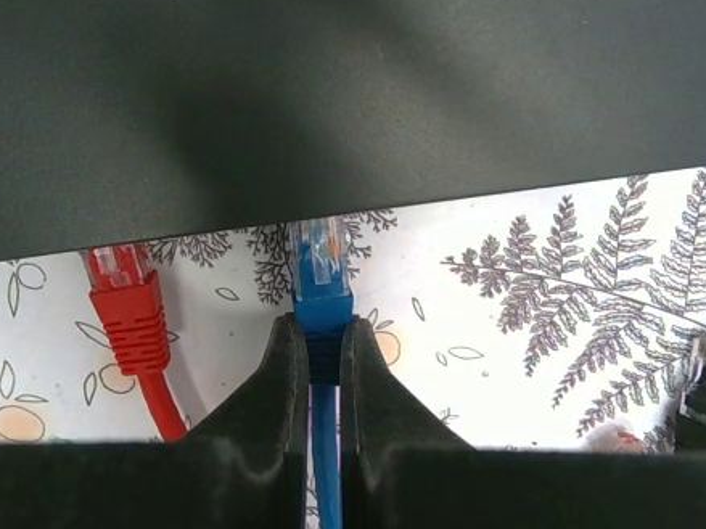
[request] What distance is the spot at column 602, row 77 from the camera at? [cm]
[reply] approx. 11.7 centimeters
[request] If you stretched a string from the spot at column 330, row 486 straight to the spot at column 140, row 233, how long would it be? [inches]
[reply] approx. 2.9 inches
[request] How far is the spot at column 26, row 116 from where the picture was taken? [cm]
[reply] approx. 11.1 centimeters
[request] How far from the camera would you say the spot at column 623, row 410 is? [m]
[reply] approx. 0.174 meters
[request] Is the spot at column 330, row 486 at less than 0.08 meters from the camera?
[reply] no
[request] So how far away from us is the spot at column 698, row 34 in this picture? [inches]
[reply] approx. 4.6 inches
